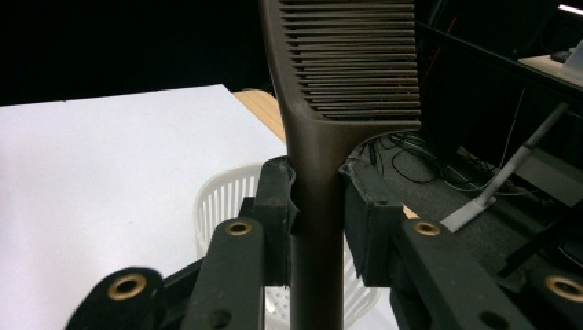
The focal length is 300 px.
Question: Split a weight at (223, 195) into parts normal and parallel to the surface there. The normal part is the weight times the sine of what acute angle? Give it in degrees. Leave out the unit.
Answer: 18

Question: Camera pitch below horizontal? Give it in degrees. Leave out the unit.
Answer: 38

